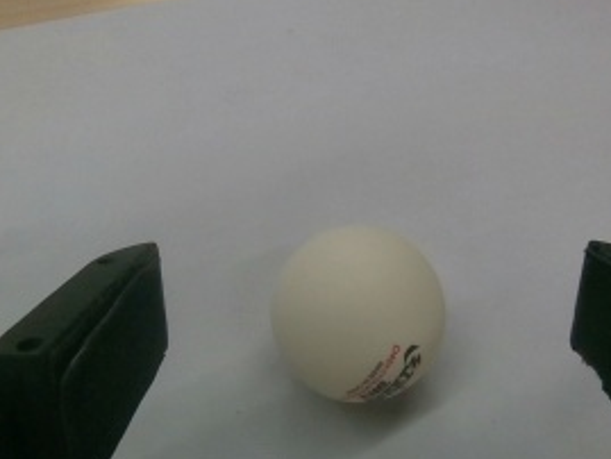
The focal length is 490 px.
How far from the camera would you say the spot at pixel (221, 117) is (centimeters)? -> As far as I can tell, the spot at pixel (221, 117) is 18.6 centimetres from the camera.
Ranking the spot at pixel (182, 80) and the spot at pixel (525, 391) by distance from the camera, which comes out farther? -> As for the spot at pixel (182, 80) and the spot at pixel (525, 391), the farther away is the spot at pixel (182, 80).
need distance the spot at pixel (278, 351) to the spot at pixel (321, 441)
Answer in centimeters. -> The distance of the spot at pixel (278, 351) from the spot at pixel (321, 441) is about 2.5 centimetres.
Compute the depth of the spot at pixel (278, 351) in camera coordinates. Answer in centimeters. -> The camera is separated from the spot at pixel (278, 351) by 13.0 centimetres.
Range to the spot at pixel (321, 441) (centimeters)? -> As far as I can tell, the spot at pixel (321, 441) is 11.6 centimetres from the camera.
